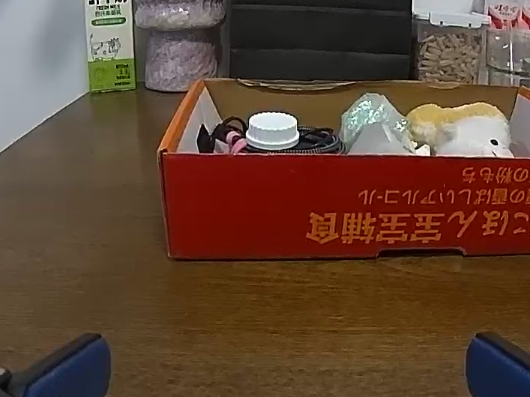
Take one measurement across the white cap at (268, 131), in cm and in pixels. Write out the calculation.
Physical size ~ 4.0 cm
Endpoints: (247, 131), (297, 131)
Size in pixels = 297 - 247 = 50 px
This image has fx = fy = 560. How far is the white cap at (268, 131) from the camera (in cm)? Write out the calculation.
Depth = focal length * physical size / size in pixels = 560 * 4.0 / 50 = 44.8 cm
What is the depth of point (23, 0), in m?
0.872
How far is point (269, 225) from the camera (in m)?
0.348
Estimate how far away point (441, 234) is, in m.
0.356
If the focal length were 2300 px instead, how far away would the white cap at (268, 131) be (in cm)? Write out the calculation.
Depth = focal length * physical size / size in pixels = 2300 * 4.0 / 50 = 184.0 cm
